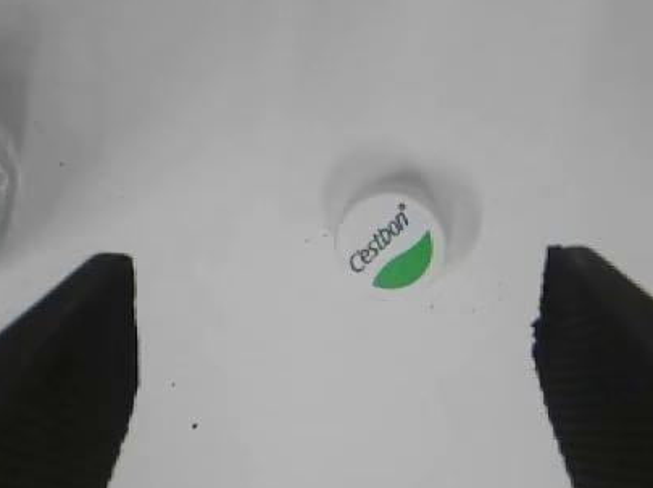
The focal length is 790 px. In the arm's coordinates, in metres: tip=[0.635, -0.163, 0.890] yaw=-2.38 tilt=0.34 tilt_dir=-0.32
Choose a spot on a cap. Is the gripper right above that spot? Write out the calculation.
Cap: pixel (390, 242)
Spot straight below the gripper: (388, 195)
Gap right in the picture ≈ 0.000 m
Gap up in the picture ≈ -0.013 m
Picture right, in the arm's axes = (cos(yaw), sin(yaw)) = (cos(-2.38), sin(-2.38)) = (-0.724, -0.690)
Picture up, in the arm's axes = (-sin(yaw), cos(yaw)) = (0.690, -0.724)
Move = gap right × picture right + gap up × picture up = 0.000 × (-0.724, -0.690) + (-0.013) × (0.690, -0.724) = (-0.009, 0.009) m
New position = tip + move = (0.635, -0.163) + (-0.009, 0.009) = (0.626, -0.154) m
Distance to move = √((-0.009)² + 0.009²) = 0.013 m
Lined up (within 0.02 m)? 0.013 < 0.02, so yes
